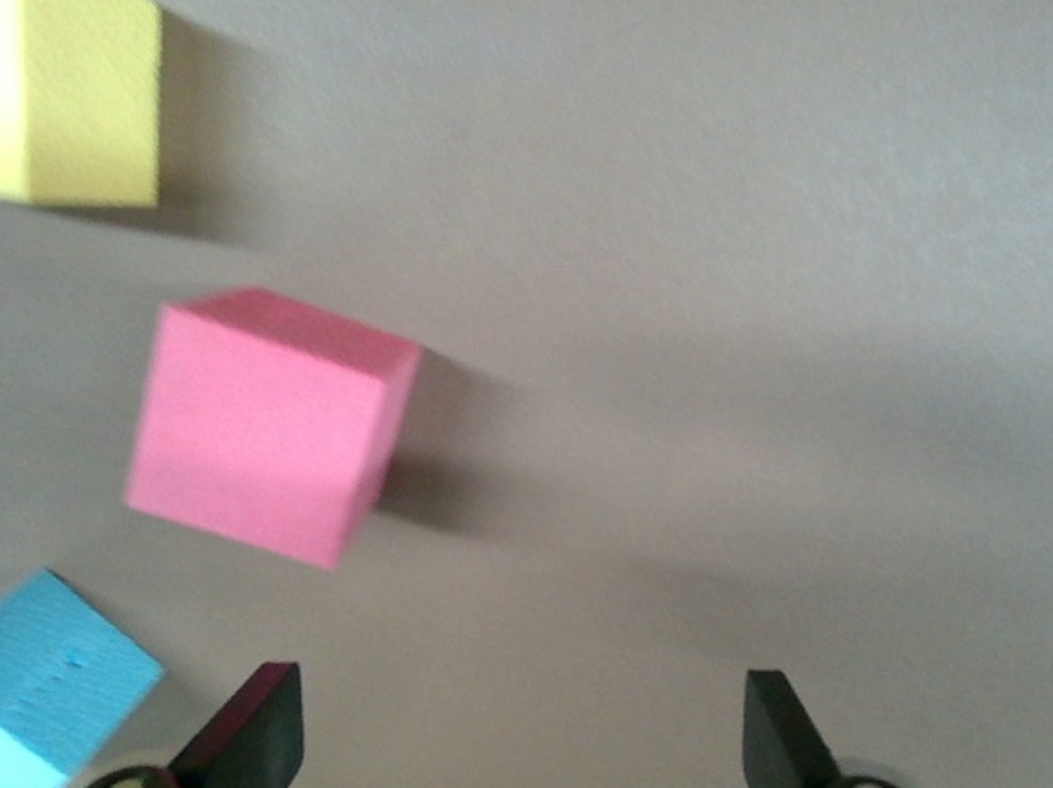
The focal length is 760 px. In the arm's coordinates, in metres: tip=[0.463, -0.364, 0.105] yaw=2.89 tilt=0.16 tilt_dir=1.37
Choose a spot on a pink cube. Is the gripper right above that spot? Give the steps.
Pink cube: at (274, 404)
Spot straight below the gripper: (539, 519)
Gap right in the picture ≈ -0.068 m
Gap up in the picture ≈ 0.058 m
Picture right, in the arm's axes = (cos(yaw), sin(yaw)) = (cos(2.89), sin(2.89)) = (-0.969, 0.249)
Picture up, in the arm's axes = (-sin(yaw), cos(yaw)) = (-0.249, -0.969)
Move = gap right × picture right + gap up × picture up = -0.068 × (-0.969, 0.249) + 0.058 × (-0.249, -0.969) = (0.051, -0.073) m
New position = tip + move = (0.463, -0.364) + (0.051, -0.073) = (0.514, -0.437) m
Distance to move = √(0.051² + (-0.073)²) = 0.089 m
Lined up (within 0.02 m)? 0.089 ≥ 0.02, so no
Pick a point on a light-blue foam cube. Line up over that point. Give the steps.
Light-blue foam cube: at (45, 678)
Spot straight below the gripper: (539, 519)
Gap right in the picture ≈ -0.165 m
Gap up in the picture ≈ -0.040 m
Picture right, in the arm's axes = (cos(yaw), sin(yaw)) = (cos(2.89), sin(2.89)) = (-0.969, 0.249)
Picture up, in the arm's axes = (-sin(yaw), cos(yaw)) = (-0.249, -0.969)
Move = gap right × picture right + gap up × picture up = -0.165 × (-0.969, 0.249) + (-0.040) × (-0.249, -0.969) = (0.170, -0.002) m
New position = tip + move = (0.463, -0.364) + (0.170, -0.002) = (0.633, -0.366) m
Distance to move = √(0.170² + (-0.002)²) = 0.170 m
Lined up already (within 0.02 m)? 0.170 ≥ 0.02, so no
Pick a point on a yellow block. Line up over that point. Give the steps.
Yellow block: at (49, 45)
Spot straight below the gripper: (539, 519)
Gap right in the picture ≈ -0.118 m
Gap up in the picture ≈ 0.149 m
Picture right, in the arm's axes = (cos(yaw), sin(yaw)) = (cos(2.89), sin(2.89)) = (-0.969, 0.249)
Picture up, in the arm's axes = (-sin(yaw), cos(yaw)) = (-0.249, -0.969)
Move = gap right × picture right + gap up × picture up = -0.118 × (-0.969, 0.249) + 0.149 × (-0.249, -0.969) = (0.077, -0.174) m
New position = tip + move = (0.463, -0.364) + (0.077, -0.174) = (0.540, -0.538) m
Distance to move = √(0.077² + (-0.174)²) = 0.190 m
Lined up already (within 0.02 m)? 0.190 ≥ 0.02, so no
